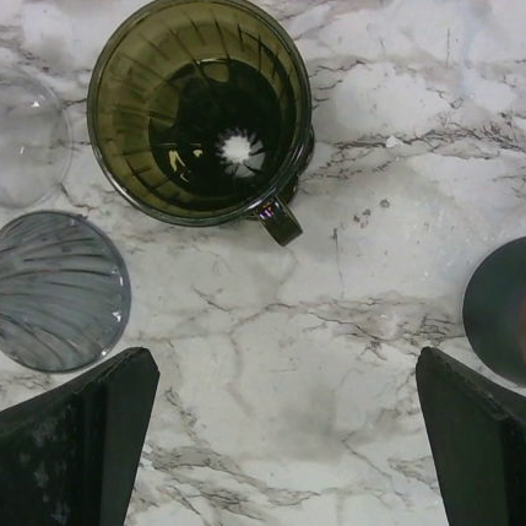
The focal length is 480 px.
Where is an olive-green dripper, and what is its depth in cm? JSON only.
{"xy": [201, 95], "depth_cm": 26.6}
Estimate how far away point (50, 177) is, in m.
0.31
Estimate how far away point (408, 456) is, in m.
0.31
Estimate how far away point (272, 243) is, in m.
0.30
